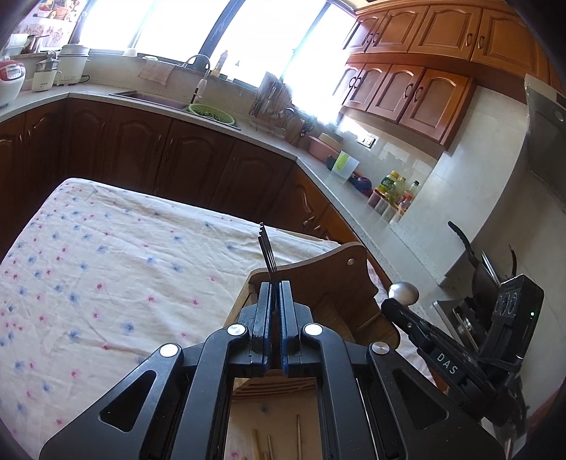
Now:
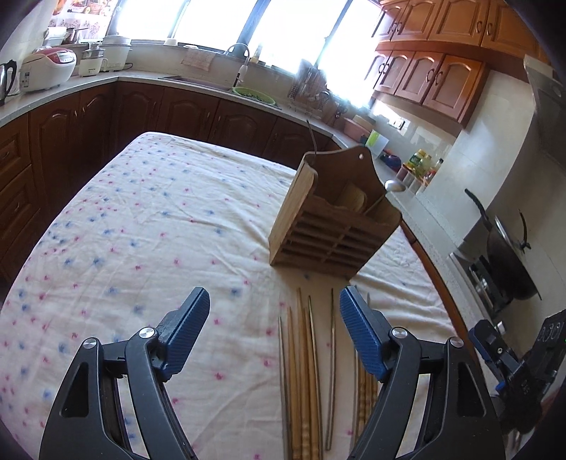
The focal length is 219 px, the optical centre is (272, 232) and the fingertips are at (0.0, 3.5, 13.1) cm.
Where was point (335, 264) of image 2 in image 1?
[305, 391]
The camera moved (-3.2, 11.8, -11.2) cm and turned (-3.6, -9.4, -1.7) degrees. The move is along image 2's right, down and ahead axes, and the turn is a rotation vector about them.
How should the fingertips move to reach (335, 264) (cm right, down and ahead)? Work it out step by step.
Match in image 1: (305, 391)
Lens distortion: too large to triangulate
Depth by eye: about 30.5 cm
Right of the camera: about 9.1 cm
Down from the camera: about 4.6 cm
Offset = (right, down, depth) - fingertips = (9.1, 4.6, 30.5) - (0.0, 3.5, 13.1) = (9.1, 1.1, 17.4) cm
Would the fingertips close on that exact spot? no
